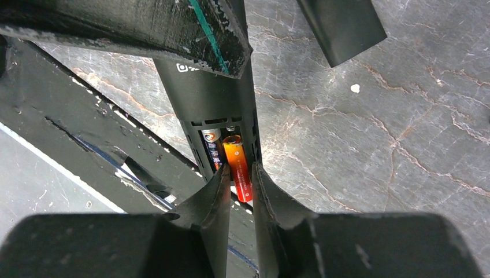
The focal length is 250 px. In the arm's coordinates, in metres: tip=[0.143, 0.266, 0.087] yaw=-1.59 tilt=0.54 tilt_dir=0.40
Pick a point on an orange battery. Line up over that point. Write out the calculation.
Orange battery: pixel (231, 142)
Where the gripper would land: (241, 168)
Offset right in the image: about -0.002 m
Offset up in the image: about 0.022 m
Image right, in the arm's axes = (cos(yaw), sin(yaw)) = (cos(-1.59), sin(-1.59)) = (-0.019, -1.000)
Image up, in the arm's axes = (-sin(yaw), cos(yaw)) = (1.000, -0.019)
Move = offset right * image right + offset up * image up = -0.002 * (-0.019, -1.000) + 0.022 * (1.000, -0.019) = (0.022, 0.002) m
New position = tip + move = (0.143, 0.266) + (0.022, 0.002) = (0.165, 0.268) m
Length of the move = sqrt(0.022^2 + 0.002^2) = 0.022 m
Lined up already (within 0.02 m)? 0.022 >= 0.02, so no
